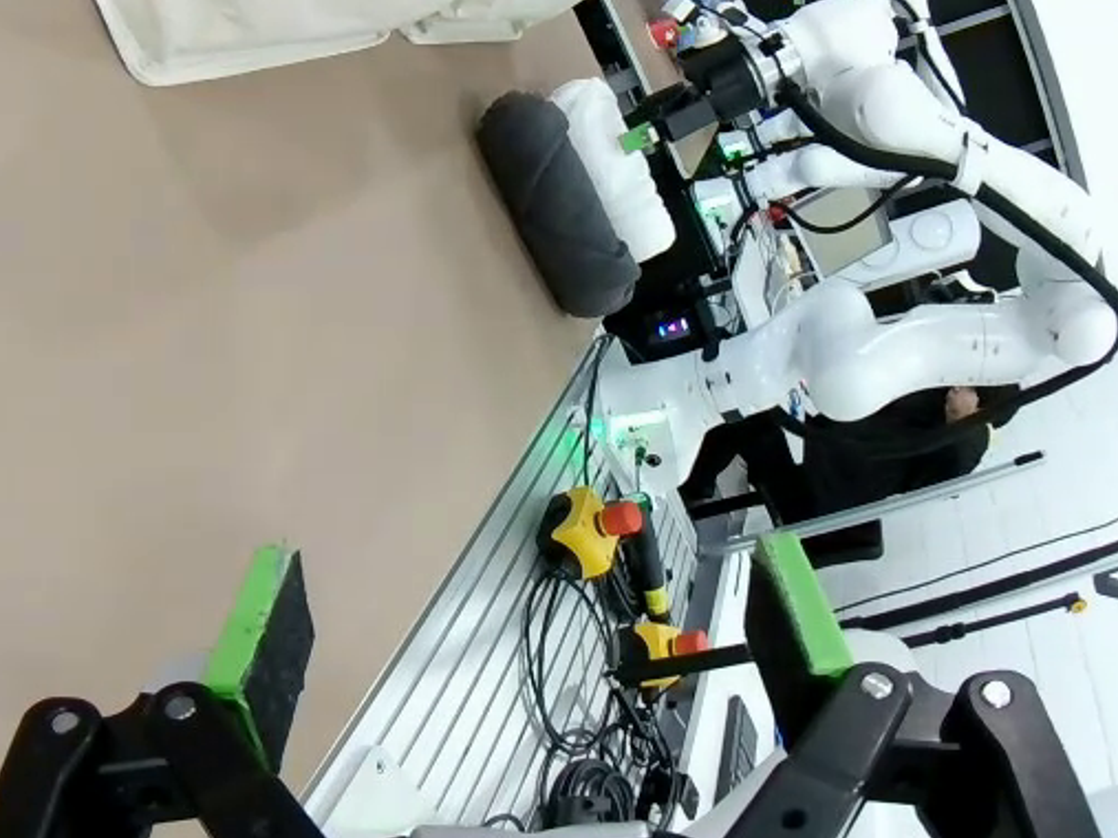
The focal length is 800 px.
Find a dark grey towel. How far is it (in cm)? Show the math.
Position in the image: (589, 270)
Endpoints: (503, 96), (609, 311)
Size in the image = √((609 − 503)² + (311 − 96)²) = 240 px
True size ≈ 21.1 cm
Depth = focal length × true size / size in the image = 800 × 21.1 / 240 = 70.3 cm
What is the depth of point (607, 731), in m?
0.839
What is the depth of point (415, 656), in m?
0.631
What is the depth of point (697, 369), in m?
1.064
